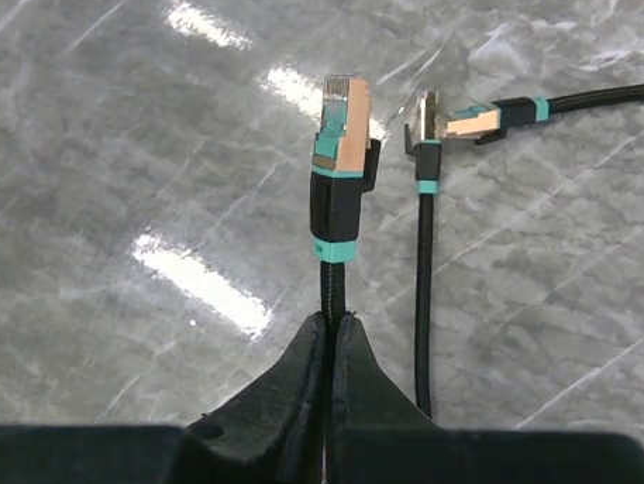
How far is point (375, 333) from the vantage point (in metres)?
0.244

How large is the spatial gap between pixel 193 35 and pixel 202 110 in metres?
0.033

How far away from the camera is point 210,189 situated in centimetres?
25.2

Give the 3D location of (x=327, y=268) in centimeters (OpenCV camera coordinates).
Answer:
(0.1, 0.7, 13.5)

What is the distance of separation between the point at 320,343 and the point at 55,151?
0.195 metres

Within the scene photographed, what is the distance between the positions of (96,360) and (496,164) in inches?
7.94

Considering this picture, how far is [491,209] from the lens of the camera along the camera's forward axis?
238mm

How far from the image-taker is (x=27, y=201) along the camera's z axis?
0.263 meters

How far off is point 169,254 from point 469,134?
0.463 feet

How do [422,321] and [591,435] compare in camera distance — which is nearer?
[591,435]

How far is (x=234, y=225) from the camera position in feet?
0.824

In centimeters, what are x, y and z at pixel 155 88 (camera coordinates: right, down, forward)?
(-7.4, -6.9, 25.5)

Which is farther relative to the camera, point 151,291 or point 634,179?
point 151,291

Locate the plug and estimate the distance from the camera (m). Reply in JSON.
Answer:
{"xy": [343, 126], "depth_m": 0.126}

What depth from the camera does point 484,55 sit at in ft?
0.780

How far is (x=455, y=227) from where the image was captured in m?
0.240

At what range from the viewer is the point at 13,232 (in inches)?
10.38

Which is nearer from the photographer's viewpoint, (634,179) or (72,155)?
(634,179)
